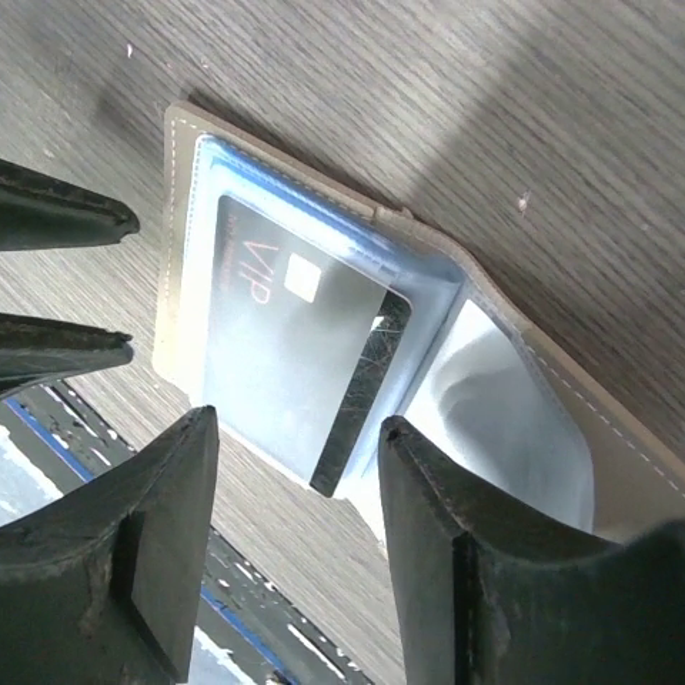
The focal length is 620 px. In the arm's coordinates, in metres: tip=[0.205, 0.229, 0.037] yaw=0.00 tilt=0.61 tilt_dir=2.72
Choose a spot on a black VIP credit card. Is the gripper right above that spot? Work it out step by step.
Black VIP credit card: pixel (308, 321)
Going straight down, the gripper lands at: (336, 381)
Error right in the image ≈ -0.009 m
Error up in the image ≈ 0.016 m
Image right, in the arm's axes = (cos(yaw), sin(yaw)) = (cos(0.00), sin(0.00)) = (1.000, 0.000)
Image up, in the arm's axes = (-sin(yaw), cos(yaw)) = (0.000, 1.000)
Move = error right × image right + error up × image up = -0.009 × (1.000, 0.000) + 0.016 × (0.000, 1.000) = (-0.009, 0.016) m
Goal = tip + move = (0.205, 0.229) + (-0.009, 0.016) = (0.196, 0.245) m
Distance to move = √((-0.009)² + 0.016²) = 0.018 m
Lined up (within 0.02 m)? 0.018 < 0.02, so yes
